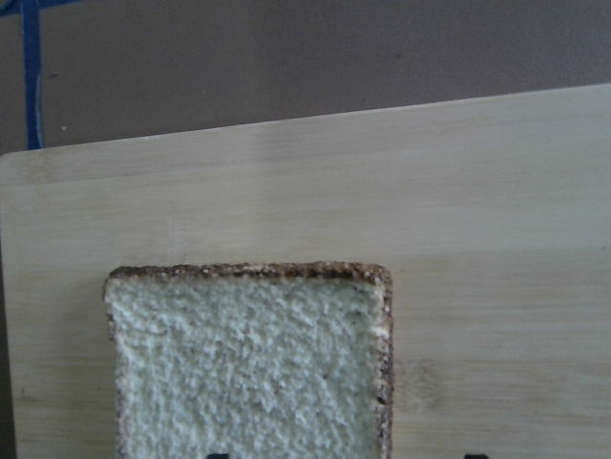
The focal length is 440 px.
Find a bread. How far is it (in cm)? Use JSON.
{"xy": [246, 360], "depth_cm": 15.7}
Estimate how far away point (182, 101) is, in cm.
19.5
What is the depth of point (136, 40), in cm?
20.0
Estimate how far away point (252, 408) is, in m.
0.157
